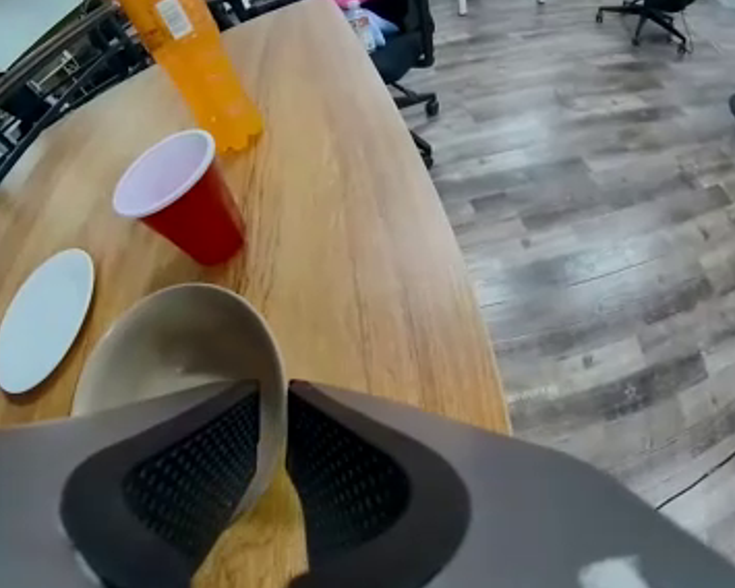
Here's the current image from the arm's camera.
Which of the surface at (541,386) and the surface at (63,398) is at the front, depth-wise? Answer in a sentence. The surface at (63,398) is in front.
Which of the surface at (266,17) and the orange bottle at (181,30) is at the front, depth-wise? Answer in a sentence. The orange bottle at (181,30) is in front.
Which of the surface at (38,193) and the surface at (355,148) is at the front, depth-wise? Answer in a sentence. The surface at (355,148) is in front.
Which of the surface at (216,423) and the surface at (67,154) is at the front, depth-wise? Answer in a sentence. The surface at (216,423) is in front.
